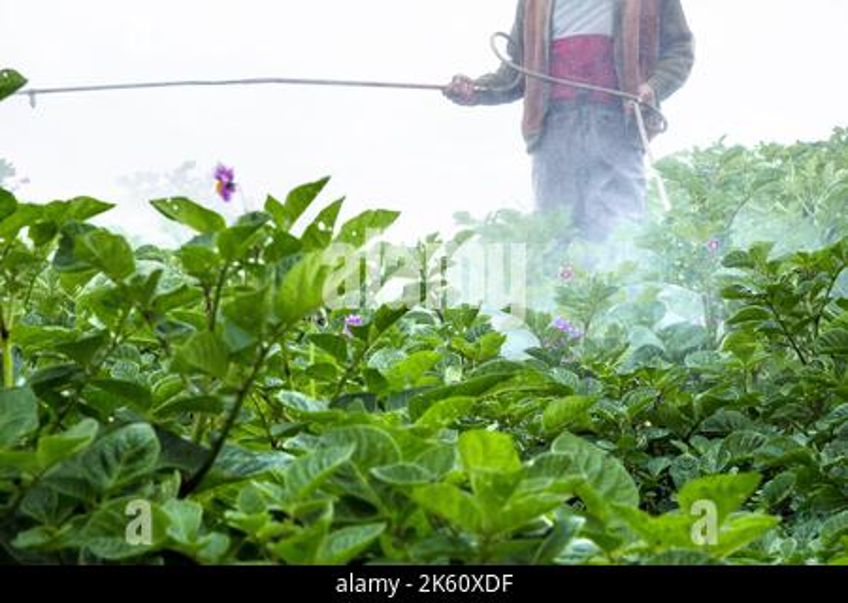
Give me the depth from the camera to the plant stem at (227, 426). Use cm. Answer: 231 centimetres.
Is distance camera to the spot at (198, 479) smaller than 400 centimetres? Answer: Yes.
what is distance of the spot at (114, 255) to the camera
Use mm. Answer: 2357 millimetres.
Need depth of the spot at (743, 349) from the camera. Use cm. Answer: 283 centimetres.
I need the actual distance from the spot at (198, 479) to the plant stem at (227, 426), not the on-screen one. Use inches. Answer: 3 inches.
